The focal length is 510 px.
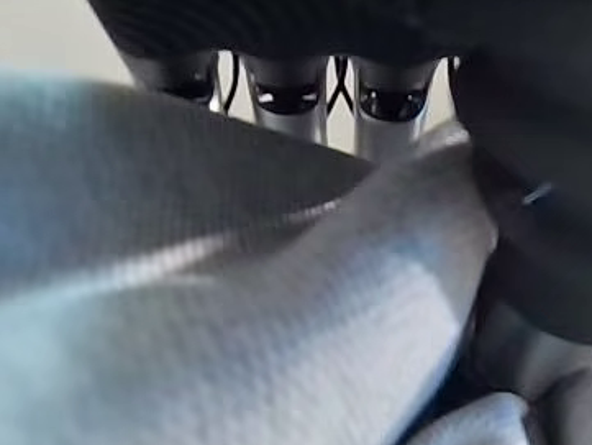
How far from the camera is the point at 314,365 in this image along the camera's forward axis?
0.212ft

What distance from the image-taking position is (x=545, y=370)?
3.17 inches

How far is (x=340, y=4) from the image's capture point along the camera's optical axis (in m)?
0.07

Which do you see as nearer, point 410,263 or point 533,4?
point 533,4

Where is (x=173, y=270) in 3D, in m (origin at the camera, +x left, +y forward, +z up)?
(0.017, 0.075, -0.007)

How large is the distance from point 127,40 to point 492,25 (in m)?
0.06

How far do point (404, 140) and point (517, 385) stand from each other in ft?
0.21

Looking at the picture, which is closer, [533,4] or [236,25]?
[533,4]

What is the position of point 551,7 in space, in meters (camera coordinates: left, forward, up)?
(-0.025, 0.053, 0.021)

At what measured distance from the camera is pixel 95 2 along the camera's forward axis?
0.08 m

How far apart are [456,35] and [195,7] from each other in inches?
1.44

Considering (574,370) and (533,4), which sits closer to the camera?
(533,4)

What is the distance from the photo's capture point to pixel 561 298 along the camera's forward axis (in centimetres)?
7.6

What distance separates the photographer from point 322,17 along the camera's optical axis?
0.08 metres

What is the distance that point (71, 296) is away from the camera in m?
0.07

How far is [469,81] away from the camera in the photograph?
0.219 ft

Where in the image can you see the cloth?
(214,429)
